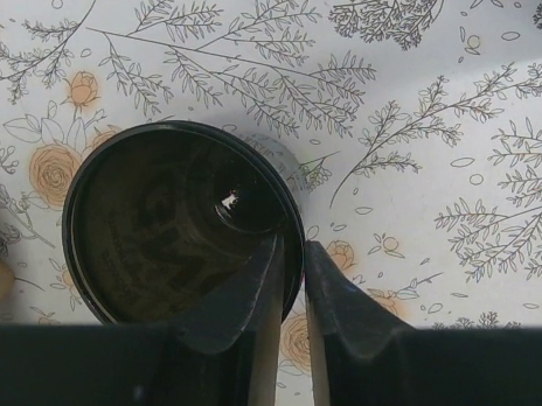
As far as I can tell, the surface at (30, 23) is 26.3 cm from the camera.
The distance between the lens and the surface at (13, 50) is 27.0 cm.
From the lens, the surface at (470, 301) is about 24.2 cm away.
Of the surface at (195, 328) and the surface at (290, 343), the one sitting further away is the surface at (290, 343).
The scene depth at the surface at (35, 242) is 29.9 cm.
The distance between the camera and the surface at (308, 223) comes out to 25.2 cm.
